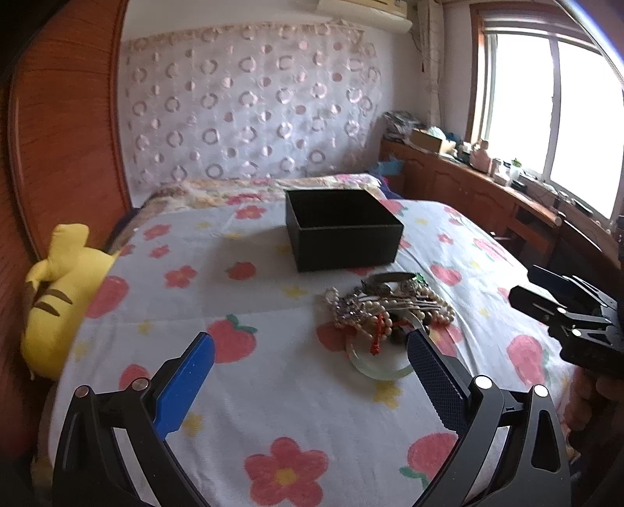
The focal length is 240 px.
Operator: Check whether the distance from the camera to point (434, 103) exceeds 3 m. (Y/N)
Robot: N
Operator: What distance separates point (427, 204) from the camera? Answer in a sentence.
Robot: The camera sees point (427, 204) at a depth of 0.5 m.
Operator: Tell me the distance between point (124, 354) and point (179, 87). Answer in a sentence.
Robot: The distance of point (124, 354) from point (179, 87) is about 2.1 m.
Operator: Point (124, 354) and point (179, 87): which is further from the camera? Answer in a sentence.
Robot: Of point (124, 354) and point (179, 87), the camera is farther from point (179, 87).
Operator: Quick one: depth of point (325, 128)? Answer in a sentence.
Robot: The z-distance from the camera to point (325, 128) is 1.9 m.
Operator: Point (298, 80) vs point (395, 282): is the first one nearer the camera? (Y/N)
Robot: N
